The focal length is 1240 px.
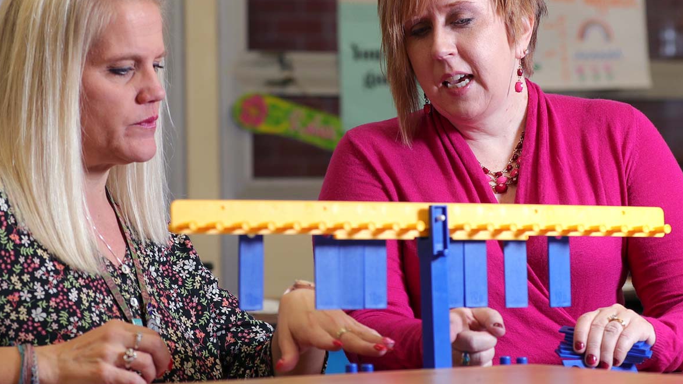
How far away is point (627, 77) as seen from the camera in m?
4.75

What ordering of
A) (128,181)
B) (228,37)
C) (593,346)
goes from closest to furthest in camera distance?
(593,346), (128,181), (228,37)

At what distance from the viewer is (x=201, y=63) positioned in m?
4.26

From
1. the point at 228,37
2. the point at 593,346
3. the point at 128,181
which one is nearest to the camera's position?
the point at 593,346

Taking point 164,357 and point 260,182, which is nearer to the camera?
point 164,357

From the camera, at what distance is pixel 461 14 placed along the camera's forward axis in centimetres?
168

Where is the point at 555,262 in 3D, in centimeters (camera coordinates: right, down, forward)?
(23, 8, 137)

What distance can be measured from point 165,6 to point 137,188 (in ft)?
0.84

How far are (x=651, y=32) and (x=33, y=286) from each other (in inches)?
153

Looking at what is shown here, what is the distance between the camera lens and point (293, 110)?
14.4ft

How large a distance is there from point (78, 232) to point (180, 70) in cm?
278

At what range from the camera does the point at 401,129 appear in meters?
1.77

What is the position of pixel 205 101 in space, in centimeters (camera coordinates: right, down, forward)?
(-47, -31, 427)

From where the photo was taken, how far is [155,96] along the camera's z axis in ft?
5.14

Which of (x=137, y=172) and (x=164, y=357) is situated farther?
(x=137, y=172)

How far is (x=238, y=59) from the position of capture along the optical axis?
4316 mm

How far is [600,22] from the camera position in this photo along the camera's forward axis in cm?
472

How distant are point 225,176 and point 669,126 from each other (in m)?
1.83

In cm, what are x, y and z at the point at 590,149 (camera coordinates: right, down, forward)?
(35, -6, 174)

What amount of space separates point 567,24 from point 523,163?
3.07m

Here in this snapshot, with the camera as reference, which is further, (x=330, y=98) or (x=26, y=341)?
(x=330, y=98)

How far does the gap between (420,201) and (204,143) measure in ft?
8.63

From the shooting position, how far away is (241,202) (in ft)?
3.78
